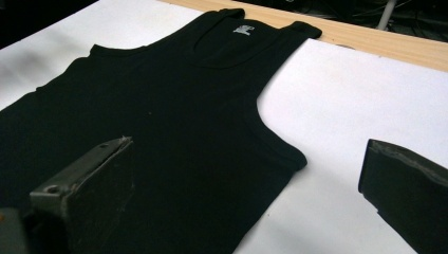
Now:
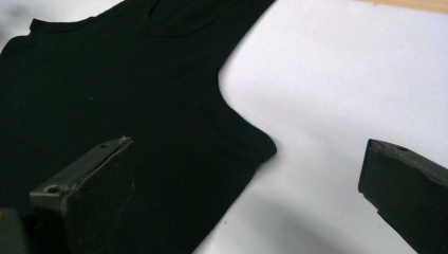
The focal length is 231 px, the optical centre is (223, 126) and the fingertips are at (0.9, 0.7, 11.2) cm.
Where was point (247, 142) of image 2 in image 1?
[283, 155]
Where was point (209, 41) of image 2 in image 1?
[247, 75]
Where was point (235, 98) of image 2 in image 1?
[271, 121]
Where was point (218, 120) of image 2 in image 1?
[259, 137]
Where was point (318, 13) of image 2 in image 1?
[335, 59]
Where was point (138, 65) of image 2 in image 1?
[188, 89]
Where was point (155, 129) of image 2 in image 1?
[207, 142]
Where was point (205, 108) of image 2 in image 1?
[248, 127]
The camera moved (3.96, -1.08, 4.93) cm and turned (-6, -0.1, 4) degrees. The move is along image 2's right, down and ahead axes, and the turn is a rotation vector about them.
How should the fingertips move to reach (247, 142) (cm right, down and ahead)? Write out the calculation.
Same point in image 1: (283, 155)
Lens distortion: small
Without the rotation = (283, 155) rotated by (6, 0.1, -4) degrees = (284, 126)
Parallax in x = 284 - 247 = 37 px
Pixels from centre = 284 - 223 = 61 px
Depth = (focal length × move right - pixels from centre × move ahead) / parallax = (231 × 3.96 - 61 × 4.93) / 37 = (914.76 - 300.73) / 37 = 614.03 / 37 = 16.6 cm
Right of the camera = (x - centre x) × depth / focal length = (247 - 223) × 16.6 / 231 = 1.7 cm
Down from the camera = (y - centre y) × depth / focal length = (142 - 126) × 16.6 / 231 = 1.1 cm
From the fingertips = (right, down, depth) - fingertips = (1.7, 1.1, 16.6) - (0.9, 0.7, 11.2) = (0.8, 0.4, 5.4) cm
Between the fingers? no
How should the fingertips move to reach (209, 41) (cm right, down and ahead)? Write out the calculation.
Same point in image 1: (247, 75)
Lens distortion: small
Without the rotation = (247, 75) rotated by (6, 0.1, -4) degrees = (244, 47)
Parallax in x = 244 - 209 = 35 px
Pixels from centre = 244 - 223 = 21 px
Depth = (focal length × move right - pixels from centre × move ahead) / parallax = (231 × 3.96 - 21 × 4.93) / 35 = (914.76 - 103.53) / 35 = 811.23 / 35 = 23.2 cm
Right of the camera = (x - centre x) × depth / focal length = (209 - 223) × 23.2 / 231 = -1.4 cm
Down from the camera = (y - centre y) × depth / focal length = (41 - 126) × 23.2 / 231 = -8.5 cm
From the fingertips = (right, down, depth) - fingertips = (-1.4, -8.5, 23.2) - (0.9, 0.7, 11.2) = (-2.3, -9.2, 12.0) cm
Between the fingers? no
